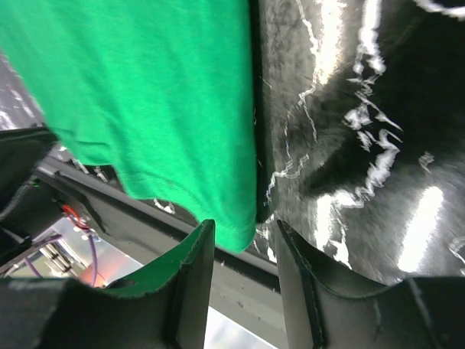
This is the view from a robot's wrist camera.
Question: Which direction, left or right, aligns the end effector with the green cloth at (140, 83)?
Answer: left

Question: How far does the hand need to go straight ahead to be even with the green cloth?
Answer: 0.058 m

